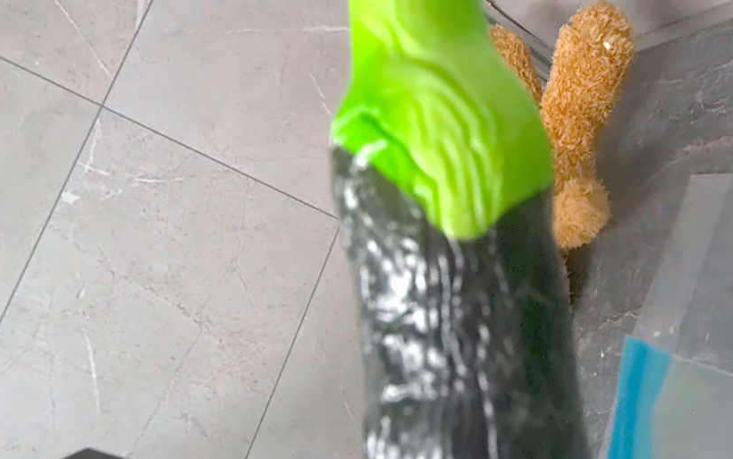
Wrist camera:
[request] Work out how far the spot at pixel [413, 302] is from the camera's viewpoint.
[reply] about 63 millimetres
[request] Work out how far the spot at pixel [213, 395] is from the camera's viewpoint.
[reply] about 672 millimetres
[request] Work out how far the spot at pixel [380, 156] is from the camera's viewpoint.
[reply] about 65 millimetres
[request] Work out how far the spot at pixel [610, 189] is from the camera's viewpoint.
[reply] about 545 millimetres
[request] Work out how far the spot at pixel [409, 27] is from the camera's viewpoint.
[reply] about 68 millimetres
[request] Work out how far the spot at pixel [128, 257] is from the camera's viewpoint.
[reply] about 649 millimetres
